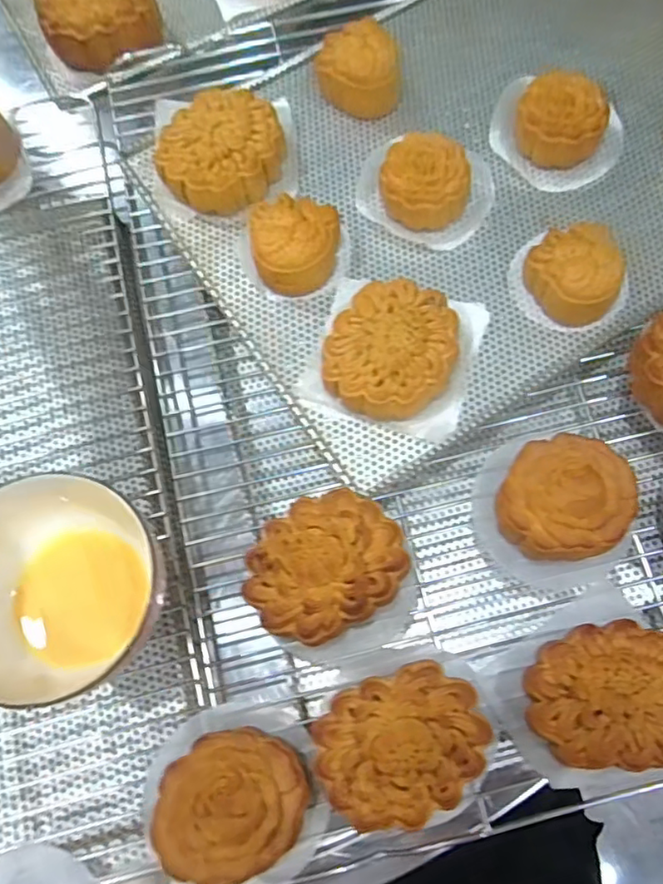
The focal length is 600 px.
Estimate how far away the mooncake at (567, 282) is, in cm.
38.1
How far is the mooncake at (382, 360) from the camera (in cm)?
37.1
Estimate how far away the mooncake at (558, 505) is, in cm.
33.8
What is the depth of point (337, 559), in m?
0.313
